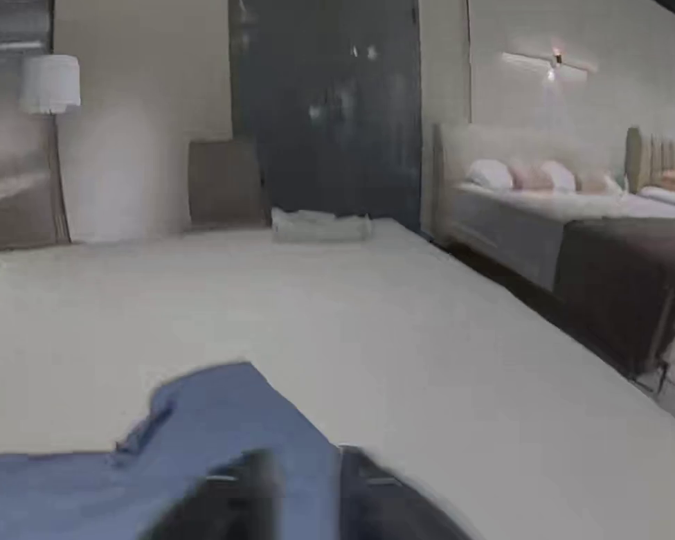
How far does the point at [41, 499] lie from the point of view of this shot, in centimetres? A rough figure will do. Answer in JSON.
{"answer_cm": 26}
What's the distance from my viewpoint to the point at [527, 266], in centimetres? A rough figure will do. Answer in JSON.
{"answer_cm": 195}
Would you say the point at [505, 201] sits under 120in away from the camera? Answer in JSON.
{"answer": true}
